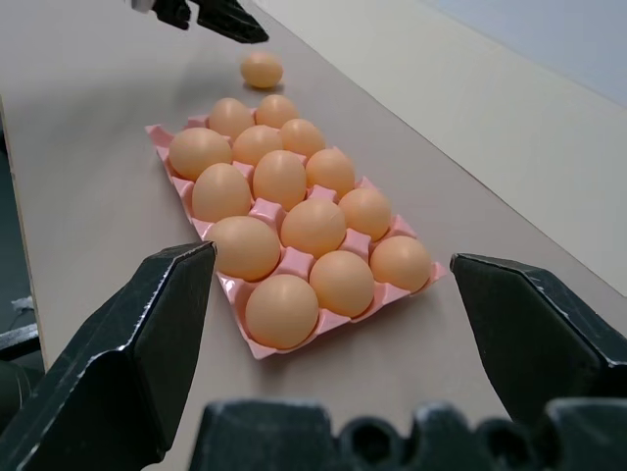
How far is the loose egg located at (261, 70) located from the pale pink carton located at (160, 133), in m? Tell me briefly. Answer: Just about 0.16 metres.
Based on this photo, what's the distance between point (403, 290) and point (254, 58), in m? Tell me briefly. Answer: It comes to 0.32 metres.
The loose egg located at (261, 70) further away than point (403, 290)? True or false? Answer: true
Which is at a greater distance from the camera, the pale pink carton located at (160, 133) or point (254, 58)? Tell me briefly. Answer: Point (254, 58) is deeper.
Quick one: depth of point (172, 150), in m? Tell me briefly. Answer: Somewhere near 0.29 metres.
Relative to the camera, is point (430, 187) nearer than point (585, 419)? True or false? Answer: false
